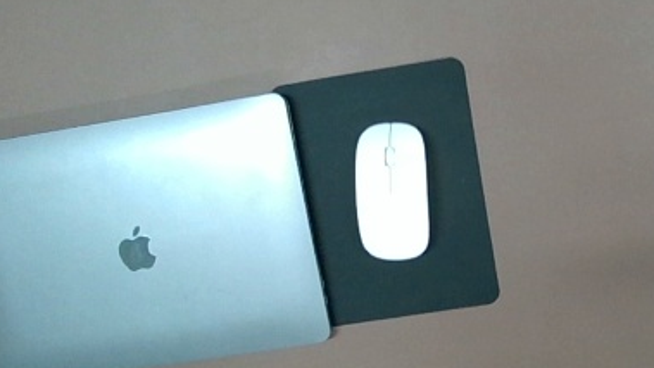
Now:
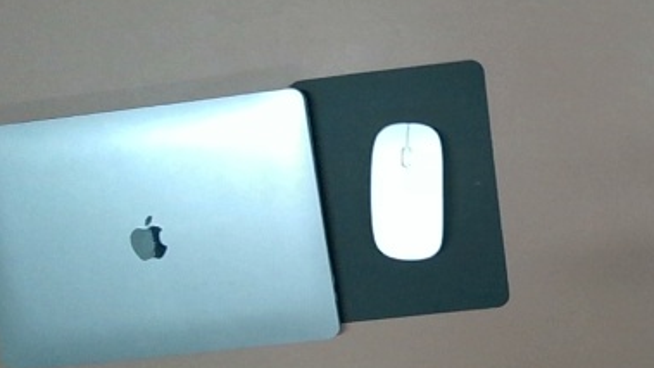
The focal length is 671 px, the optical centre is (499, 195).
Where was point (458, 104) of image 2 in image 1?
[439, 102]
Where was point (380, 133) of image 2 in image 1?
[363, 135]
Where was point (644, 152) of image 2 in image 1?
[628, 143]
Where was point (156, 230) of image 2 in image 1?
[144, 240]
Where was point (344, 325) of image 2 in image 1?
[335, 328]
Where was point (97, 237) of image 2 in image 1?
[86, 250]
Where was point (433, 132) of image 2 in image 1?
[416, 131]
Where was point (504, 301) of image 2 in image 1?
[495, 298]
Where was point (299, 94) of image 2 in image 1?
[281, 98]
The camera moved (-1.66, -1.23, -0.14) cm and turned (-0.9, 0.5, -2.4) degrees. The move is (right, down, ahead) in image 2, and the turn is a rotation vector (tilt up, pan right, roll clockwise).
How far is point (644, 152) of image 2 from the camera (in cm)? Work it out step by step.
In image 1: (628, 143)
Lens distortion: small
With the camera's turn undone = (628, 143) rotated by (0.9, -0.5, 2.4) degrees = (624, 138)
Shift in x = 624 - 644 = -20 px
Pixels from centre = 624 - 499 = 125 px
Depth = (focal length * move right - pixels from centre * move ahead) / shift = (671 * (-1.66) - 125 * (-0.14)) / (-20) = (-1113.86 - (-17.5)) / (-20) = -1096.36 / (-20) = 54.8 cm
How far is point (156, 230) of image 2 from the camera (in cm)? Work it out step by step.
In image 1: (144, 240)
Lens distortion: small
With the camera's turn undone = (144, 240) rotated by (0.9, -0.5, 2.4) degrees = (135, 215)
Shift in x = 135 - 156 = -21 px
Pixels from centre = 135 - 499 = -364 px
Depth = (focal length * move right - pixels from centre * move ahead) / shift = (671 * (-1.66) - (-364) * (-0.14)) / (-21) = (-1113.86 - 50.96) / (-21) = -1164.82 / (-21) = 55.5 cm
